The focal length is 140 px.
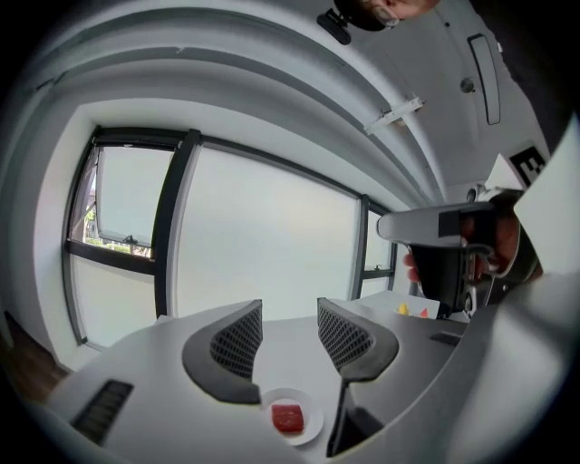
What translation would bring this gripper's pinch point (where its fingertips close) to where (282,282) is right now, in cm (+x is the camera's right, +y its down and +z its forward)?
(-7.0, 30.7, 85.8)

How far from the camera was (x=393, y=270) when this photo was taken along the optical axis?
166.3cm

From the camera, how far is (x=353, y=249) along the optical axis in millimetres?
1324

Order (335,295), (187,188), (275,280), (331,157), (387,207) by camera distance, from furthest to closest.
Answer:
(387,207) > (335,295) > (275,280) > (331,157) > (187,188)

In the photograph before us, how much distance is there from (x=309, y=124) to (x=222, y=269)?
104.0 cm

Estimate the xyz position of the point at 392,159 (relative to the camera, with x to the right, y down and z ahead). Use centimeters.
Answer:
(90.2, -65.0, 95.8)

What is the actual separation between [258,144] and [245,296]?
3.300 ft

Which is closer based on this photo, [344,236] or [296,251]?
[296,251]

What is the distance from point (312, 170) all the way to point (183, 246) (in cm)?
104.3

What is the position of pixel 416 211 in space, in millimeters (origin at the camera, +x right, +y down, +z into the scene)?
(109, -19, 93)

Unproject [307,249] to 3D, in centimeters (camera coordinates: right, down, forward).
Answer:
(13.3, 13.0, 106.6)

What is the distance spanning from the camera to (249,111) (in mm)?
539

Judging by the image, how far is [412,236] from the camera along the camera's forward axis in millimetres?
95

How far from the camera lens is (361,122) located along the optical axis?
67.8 centimetres

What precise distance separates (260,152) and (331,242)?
2.983 feet

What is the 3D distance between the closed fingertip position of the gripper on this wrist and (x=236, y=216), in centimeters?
81.4

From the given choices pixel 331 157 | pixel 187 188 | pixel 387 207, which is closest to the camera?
pixel 187 188

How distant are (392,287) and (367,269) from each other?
76.1 centimetres

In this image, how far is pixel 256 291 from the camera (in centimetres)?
88.0

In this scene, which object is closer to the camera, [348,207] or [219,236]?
[219,236]

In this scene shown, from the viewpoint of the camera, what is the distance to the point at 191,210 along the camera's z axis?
27.67 inches

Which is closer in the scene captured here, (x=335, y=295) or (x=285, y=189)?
(x=285, y=189)

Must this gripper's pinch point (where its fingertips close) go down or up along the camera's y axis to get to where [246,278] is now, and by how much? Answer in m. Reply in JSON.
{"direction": "down", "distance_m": 0.246}

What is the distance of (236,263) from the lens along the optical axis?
2.714 feet

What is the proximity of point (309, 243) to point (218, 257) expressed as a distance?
664 mm

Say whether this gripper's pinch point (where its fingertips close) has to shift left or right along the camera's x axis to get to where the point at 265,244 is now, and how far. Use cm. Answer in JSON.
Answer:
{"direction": "left", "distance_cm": 17.5}

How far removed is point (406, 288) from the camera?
1503mm
